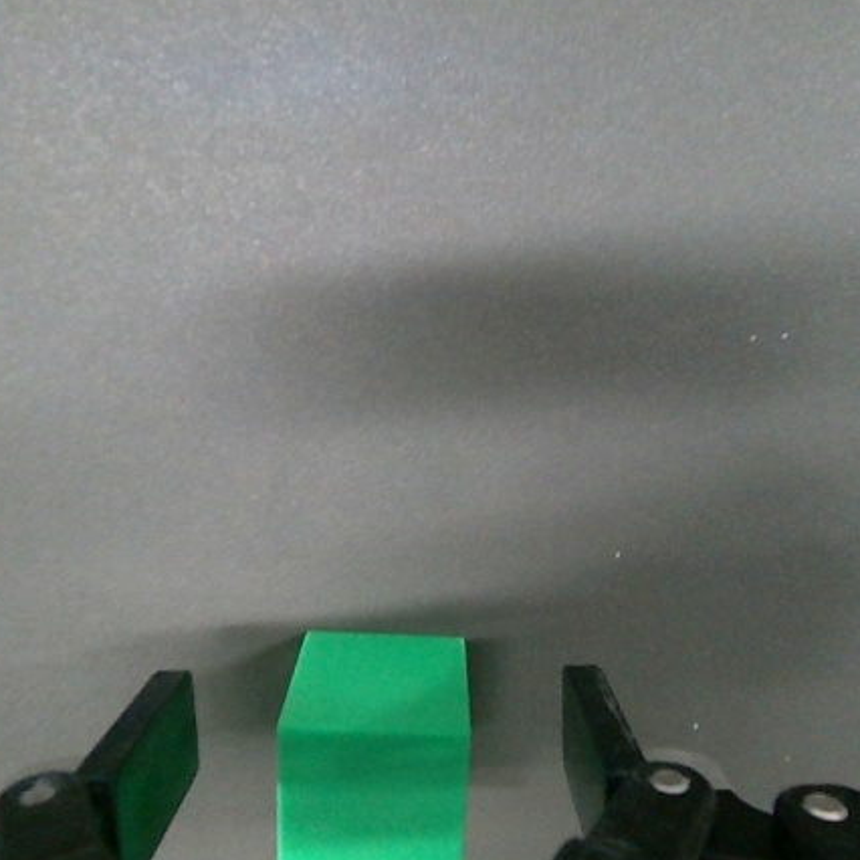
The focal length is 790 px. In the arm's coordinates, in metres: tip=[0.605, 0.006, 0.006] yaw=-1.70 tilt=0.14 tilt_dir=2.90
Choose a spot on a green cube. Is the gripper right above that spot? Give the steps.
Green cube: at (378, 786)
Where the gripper would land: (381, 732)
Error right in the picture ≈ 0.001 m
Error up in the picture ≈ 0.004 m
Picture right, in the arm's axes = (cos(yaw), sin(yaw)) = (cos(-1.70), sin(-1.70)) = (-0.129, -0.992)
Picture up, in the arm's axes = (-sin(yaw), cos(yaw)) = (0.992, -0.129)
Move = error right × picture right + error up × picture up = 0.001 × (-0.129, -0.992) + 0.004 × (0.992, -0.129) = (0.004, -0.002) m
New position = tip + move = (0.605, 0.006) + (0.004, -0.002) = (0.609, 0.004) m
Length of the move = √(0.004² + (-0.002)²) = 0.004 m
Lined up (within 0.02 m)? 0.004 < 0.02, so yes
